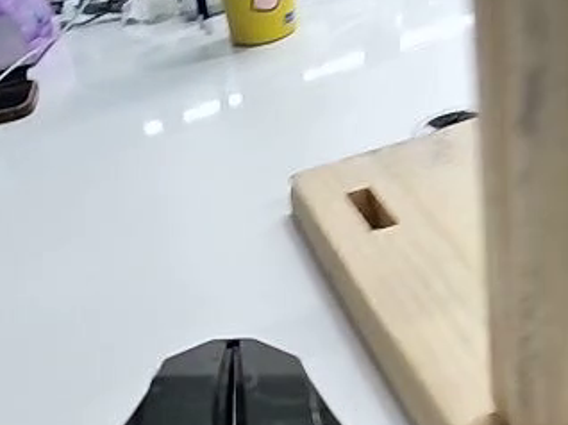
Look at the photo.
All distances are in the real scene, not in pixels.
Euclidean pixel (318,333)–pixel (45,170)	11 inches
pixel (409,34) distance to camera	20 inches
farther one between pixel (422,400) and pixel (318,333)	pixel (318,333)
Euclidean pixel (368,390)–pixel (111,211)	8 inches
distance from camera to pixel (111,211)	14 inches
